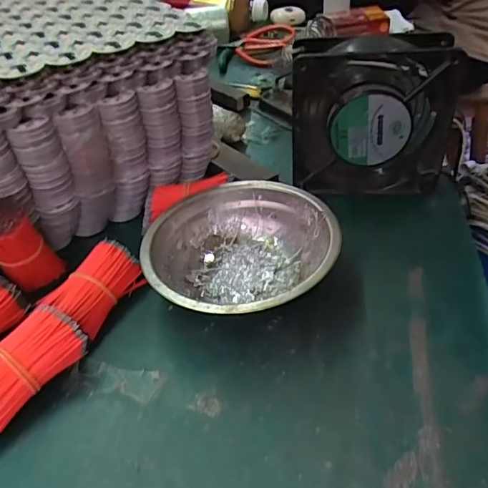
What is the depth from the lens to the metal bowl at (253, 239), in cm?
32.5
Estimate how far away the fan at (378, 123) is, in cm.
38.2
